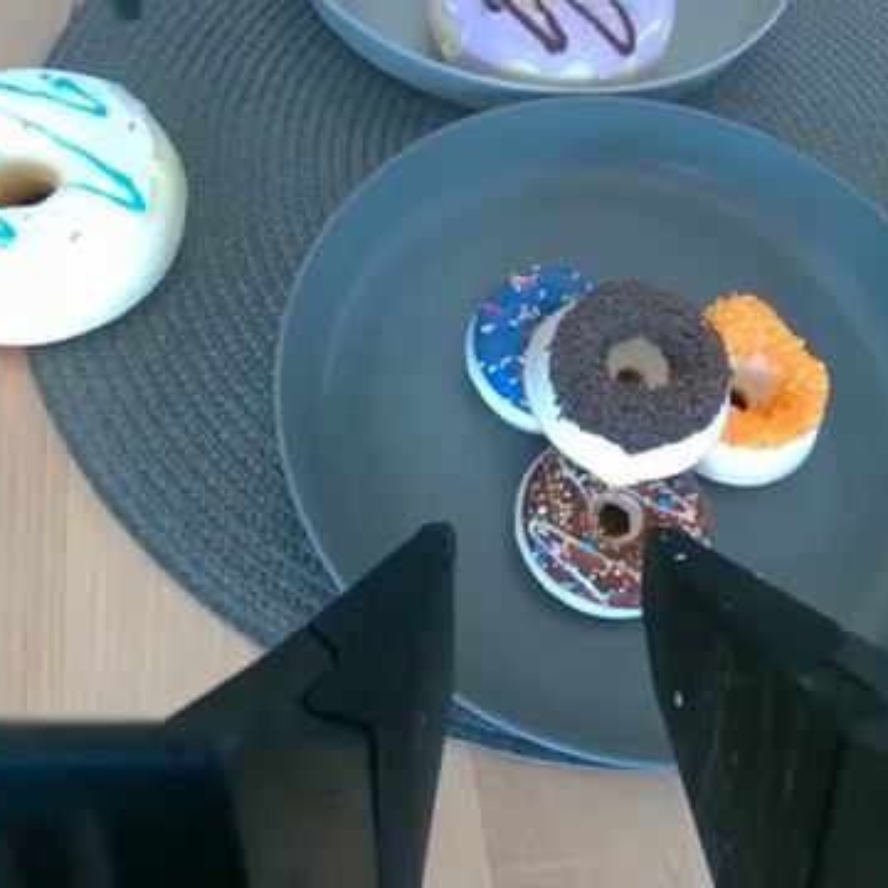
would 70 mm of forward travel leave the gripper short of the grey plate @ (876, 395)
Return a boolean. True
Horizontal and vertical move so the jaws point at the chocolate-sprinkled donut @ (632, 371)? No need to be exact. The offset is 26 mm right and 5 mm up.
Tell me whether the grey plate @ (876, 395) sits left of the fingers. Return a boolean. False
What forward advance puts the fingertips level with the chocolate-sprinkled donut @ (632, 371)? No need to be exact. 89 mm along the approach axis.
